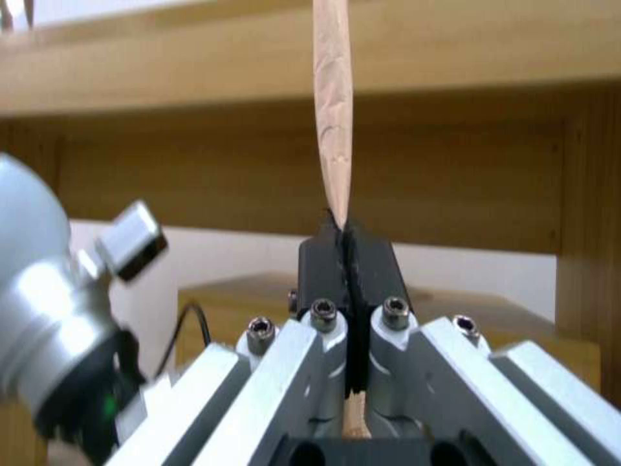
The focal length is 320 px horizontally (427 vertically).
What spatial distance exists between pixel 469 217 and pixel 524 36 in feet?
1.280

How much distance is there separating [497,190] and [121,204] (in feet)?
3.057

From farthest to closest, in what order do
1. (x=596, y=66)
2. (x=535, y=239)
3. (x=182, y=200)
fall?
(x=182, y=200) → (x=535, y=239) → (x=596, y=66)

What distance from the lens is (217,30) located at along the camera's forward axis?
0.384m

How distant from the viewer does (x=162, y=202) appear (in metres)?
0.844

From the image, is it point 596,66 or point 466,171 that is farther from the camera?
point 466,171

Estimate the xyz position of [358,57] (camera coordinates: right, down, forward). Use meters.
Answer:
(0.049, -0.137, 0.325)

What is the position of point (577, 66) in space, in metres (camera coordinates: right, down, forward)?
(0.234, -0.111, 0.274)

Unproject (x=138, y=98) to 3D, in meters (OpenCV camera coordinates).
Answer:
(-0.233, -0.137, 0.418)

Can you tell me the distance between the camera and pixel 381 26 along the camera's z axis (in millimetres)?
322

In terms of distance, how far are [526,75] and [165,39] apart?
1.364ft

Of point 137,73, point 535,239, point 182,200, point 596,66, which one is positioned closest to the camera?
point 596,66

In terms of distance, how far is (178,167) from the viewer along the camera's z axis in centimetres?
82.4

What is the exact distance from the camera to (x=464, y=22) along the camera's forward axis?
30.0cm

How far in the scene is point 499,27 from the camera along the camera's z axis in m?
0.290

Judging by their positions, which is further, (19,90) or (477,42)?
(19,90)

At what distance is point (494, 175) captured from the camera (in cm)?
62.0

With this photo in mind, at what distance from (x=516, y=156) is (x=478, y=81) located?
392mm

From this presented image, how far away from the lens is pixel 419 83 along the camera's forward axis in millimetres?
312

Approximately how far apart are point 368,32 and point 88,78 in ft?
1.301

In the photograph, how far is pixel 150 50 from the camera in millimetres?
415

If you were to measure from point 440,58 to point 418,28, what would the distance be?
0.107ft

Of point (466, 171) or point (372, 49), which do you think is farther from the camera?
point (466, 171)
